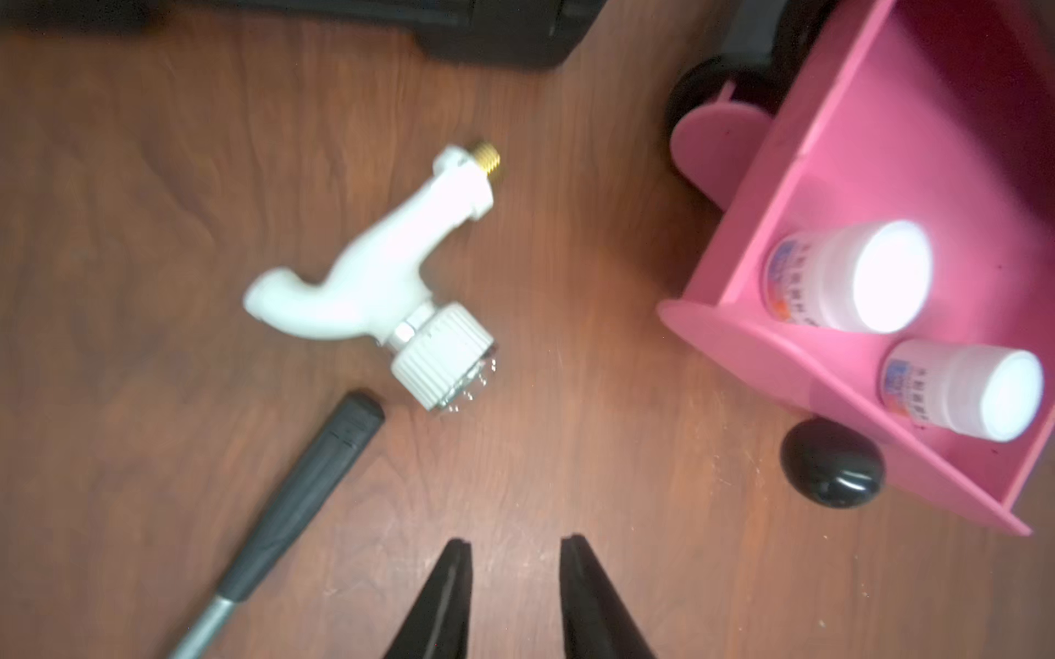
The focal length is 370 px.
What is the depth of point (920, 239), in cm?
12.5
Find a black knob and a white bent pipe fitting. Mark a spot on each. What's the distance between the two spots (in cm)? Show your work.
Black knob: at (829, 458), depth ≈ 12.8 cm
White bent pipe fitting: at (371, 298), depth ≈ 13.8 cm
Gap in the image plane ≈ 17.2 cm
Depth gap = 13.8 − 12.8 = 1.0 cm
Distance = √(gap in the image plane² + depth gap²) = √(17.2² + 1.0²) = 17.2 cm
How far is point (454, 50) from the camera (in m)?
0.15
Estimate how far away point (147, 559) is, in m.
0.14
